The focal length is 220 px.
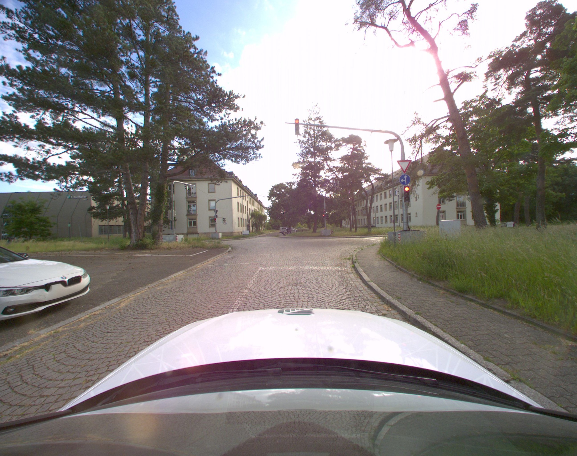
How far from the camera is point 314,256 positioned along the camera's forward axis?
1108 cm

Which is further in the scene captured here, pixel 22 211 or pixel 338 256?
pixel 22 211

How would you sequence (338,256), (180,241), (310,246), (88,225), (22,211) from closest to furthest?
(338,256) → (310,246) → (180,241) → (22,211) → (88,225)

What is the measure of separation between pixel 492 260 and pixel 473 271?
605mm

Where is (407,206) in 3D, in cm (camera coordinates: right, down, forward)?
(2750, -479, 5157)

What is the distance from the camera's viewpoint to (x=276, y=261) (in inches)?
377

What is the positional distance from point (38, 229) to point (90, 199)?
15.0 m

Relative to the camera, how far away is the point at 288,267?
830 cm

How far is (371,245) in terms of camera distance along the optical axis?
16.6m

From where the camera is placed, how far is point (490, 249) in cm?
505

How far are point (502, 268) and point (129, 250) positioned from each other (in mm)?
19453

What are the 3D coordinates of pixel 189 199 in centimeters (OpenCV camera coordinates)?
(-2111, -557, 4409)

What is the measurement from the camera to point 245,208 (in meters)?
59.0

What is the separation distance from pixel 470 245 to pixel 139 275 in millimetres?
9915

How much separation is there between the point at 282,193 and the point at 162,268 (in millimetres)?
45271

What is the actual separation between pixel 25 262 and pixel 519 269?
984 cm

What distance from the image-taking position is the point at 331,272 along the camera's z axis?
7.38 m

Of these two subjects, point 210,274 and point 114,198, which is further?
point 114,198

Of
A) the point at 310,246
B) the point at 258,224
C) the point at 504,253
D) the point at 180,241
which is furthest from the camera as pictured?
the point at 258,224

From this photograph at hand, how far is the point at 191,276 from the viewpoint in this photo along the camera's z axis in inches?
293

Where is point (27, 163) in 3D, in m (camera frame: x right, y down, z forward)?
(-12.96, -3.04, 10.56)

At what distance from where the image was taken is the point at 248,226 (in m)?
62.9

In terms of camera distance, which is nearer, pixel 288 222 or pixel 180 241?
pixel 180 241
